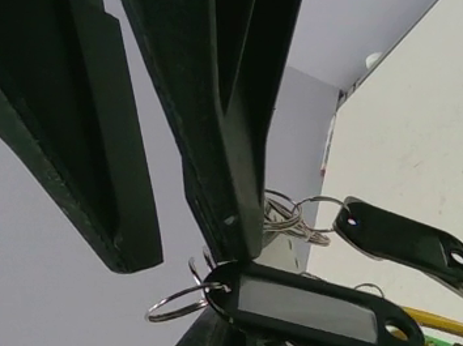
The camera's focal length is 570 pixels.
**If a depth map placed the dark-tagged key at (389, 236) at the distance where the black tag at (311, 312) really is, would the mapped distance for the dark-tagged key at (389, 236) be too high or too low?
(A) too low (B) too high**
A

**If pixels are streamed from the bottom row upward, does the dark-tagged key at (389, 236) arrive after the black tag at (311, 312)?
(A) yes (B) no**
A

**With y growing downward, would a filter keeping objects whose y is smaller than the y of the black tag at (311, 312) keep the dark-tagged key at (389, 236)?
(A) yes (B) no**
A

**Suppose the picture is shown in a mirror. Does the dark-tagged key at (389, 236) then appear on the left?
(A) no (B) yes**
B

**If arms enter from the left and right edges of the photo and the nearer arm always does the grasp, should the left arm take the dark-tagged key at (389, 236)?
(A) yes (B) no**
B

